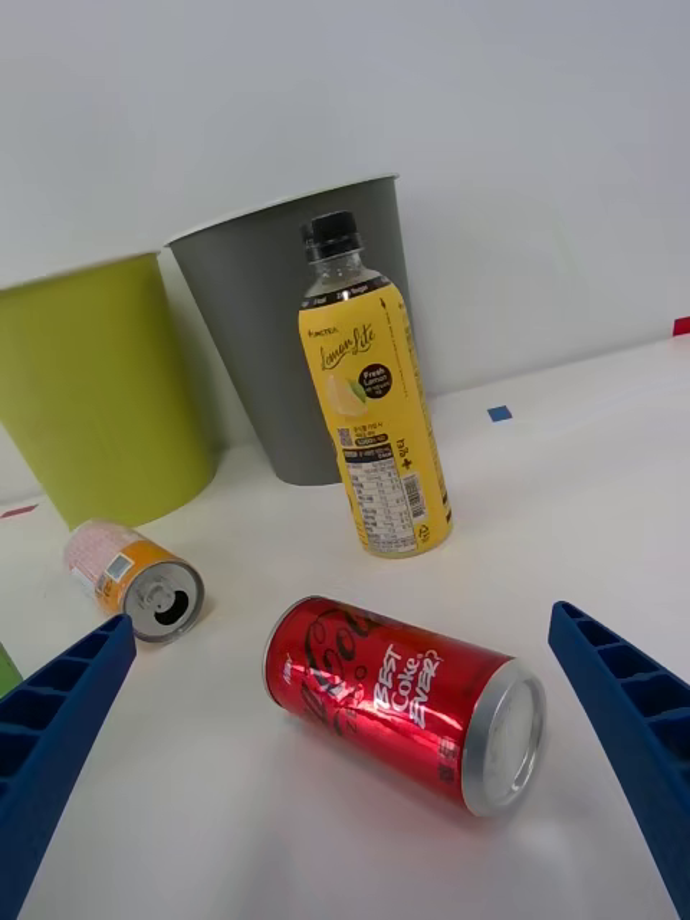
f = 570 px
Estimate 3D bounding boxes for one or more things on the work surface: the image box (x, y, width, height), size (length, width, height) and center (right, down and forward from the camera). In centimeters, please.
- red coke can: [263, 597, 282, 219]; [10.4, 4.3, 5.4]; [1.8, 9.6, 21.9] cm

